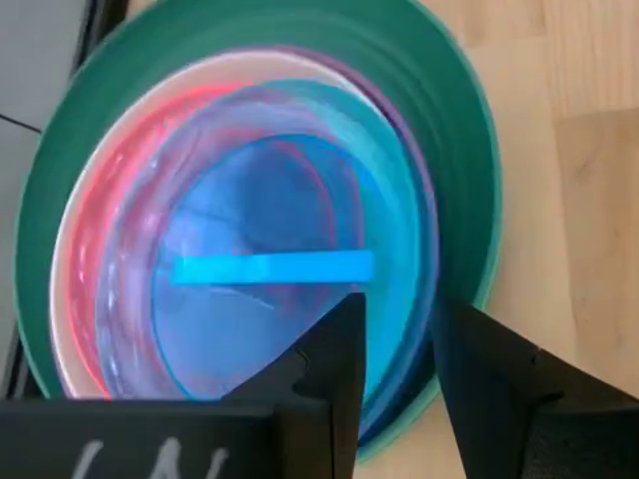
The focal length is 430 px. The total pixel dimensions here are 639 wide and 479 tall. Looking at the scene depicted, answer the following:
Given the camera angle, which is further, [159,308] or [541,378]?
[159,308]

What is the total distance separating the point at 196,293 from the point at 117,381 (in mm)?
55

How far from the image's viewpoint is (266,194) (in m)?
0.205

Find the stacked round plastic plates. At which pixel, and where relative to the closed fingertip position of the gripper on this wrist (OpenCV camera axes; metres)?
(266, 253), offset (-0.044, -0.014, 0.090)

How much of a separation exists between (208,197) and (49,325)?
0.102 m

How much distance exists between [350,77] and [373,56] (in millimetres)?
31

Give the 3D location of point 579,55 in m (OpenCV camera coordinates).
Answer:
(0.135, -0.096, 0.211)

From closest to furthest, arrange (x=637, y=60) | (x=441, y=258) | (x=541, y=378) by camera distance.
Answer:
(x=541, y=378)
(x=441, y=258)
(x=637, y=60)

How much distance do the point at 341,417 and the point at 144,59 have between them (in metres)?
0.247

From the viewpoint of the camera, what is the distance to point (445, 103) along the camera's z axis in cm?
18.5

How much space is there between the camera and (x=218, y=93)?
0.703ft

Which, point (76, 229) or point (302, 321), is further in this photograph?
point (76, 229)

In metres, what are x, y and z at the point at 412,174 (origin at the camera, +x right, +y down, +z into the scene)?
(0.036, -0.025, 0.163)

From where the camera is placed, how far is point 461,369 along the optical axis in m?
0.085

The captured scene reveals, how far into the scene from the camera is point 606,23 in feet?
0.689

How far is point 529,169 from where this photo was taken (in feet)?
0.680

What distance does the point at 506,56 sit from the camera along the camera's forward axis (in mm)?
227

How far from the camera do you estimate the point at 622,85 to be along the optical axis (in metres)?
0.199
